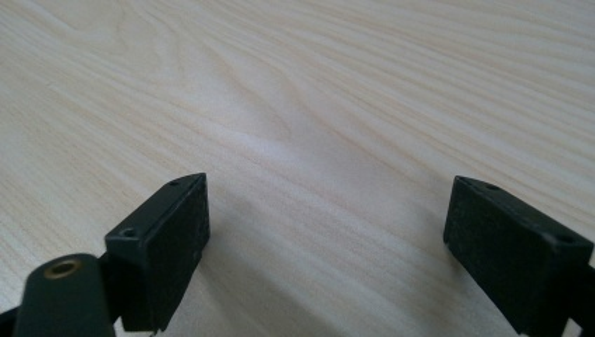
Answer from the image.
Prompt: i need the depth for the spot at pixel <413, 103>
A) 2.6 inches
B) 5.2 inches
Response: B)

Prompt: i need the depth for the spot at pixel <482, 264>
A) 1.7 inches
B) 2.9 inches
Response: B)

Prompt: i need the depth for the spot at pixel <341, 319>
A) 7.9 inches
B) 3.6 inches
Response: B)

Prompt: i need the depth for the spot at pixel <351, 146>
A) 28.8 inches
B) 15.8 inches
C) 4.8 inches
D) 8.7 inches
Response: C)

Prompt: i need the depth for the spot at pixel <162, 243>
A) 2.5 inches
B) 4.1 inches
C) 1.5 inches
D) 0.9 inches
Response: A)

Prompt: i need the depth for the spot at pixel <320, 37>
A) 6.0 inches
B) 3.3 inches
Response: A)

